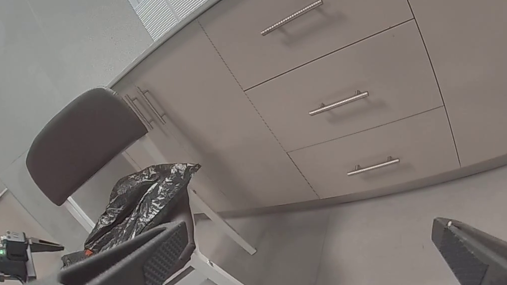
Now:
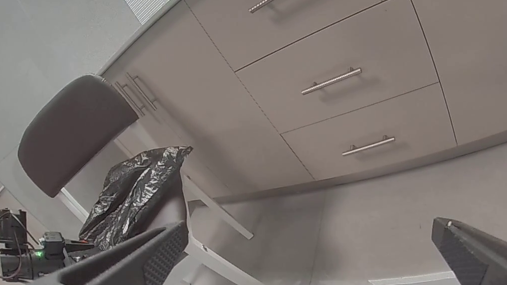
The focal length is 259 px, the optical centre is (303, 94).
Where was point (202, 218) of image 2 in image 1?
[205, 230]
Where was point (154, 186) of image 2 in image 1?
[161, 203]
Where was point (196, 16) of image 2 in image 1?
[208, 35]
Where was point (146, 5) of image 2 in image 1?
[156, 17]
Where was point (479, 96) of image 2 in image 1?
[483, 119]
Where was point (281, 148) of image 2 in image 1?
[287, 166]
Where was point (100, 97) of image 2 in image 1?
[110, 110]
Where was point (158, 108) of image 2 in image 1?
[167, 122]
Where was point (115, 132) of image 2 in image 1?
[123, 145]
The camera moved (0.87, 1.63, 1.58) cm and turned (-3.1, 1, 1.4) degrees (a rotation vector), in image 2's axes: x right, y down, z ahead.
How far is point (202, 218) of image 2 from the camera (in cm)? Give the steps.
Same point in image 1: (205, 230)
Lens distortion: too large to triangulate
Depth by eye ≈ 114.4 cm
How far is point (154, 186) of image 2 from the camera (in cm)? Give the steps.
Same point in image 1: (161, 203)
Lens distortion: too large to triangulate
Depth by eye ≈ 49.5 cm
